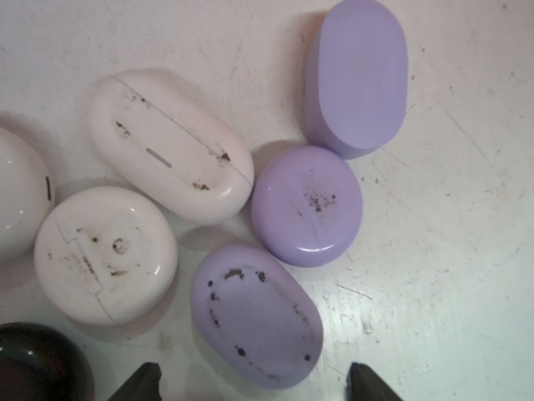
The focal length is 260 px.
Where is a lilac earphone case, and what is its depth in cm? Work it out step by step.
Position in the image: (357, 61)
Endpoints: (305, 79), (407, 79)
Apparent span = 407 − 305 = 102 px
Physical span ≈ 4.5 cm
Depth = focal length × physical span ÷ apparent span = 260 × 4.5 ÷ 102 = 11.5 cm
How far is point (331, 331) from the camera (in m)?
0.127
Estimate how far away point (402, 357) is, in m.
0.132
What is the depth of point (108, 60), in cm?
11.2
